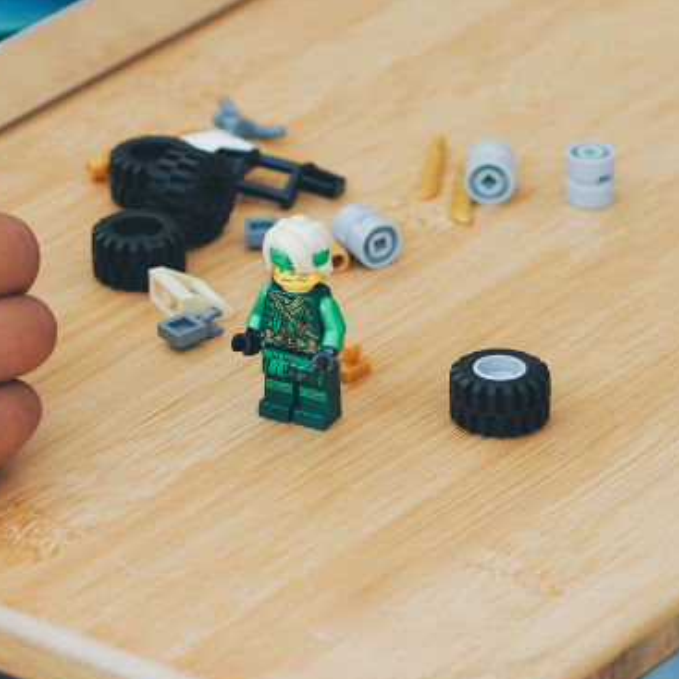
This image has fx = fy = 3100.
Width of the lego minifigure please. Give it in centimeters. 2.3 cm
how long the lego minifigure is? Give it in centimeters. 4.2 cm
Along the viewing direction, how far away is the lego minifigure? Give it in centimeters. 61.5 cm
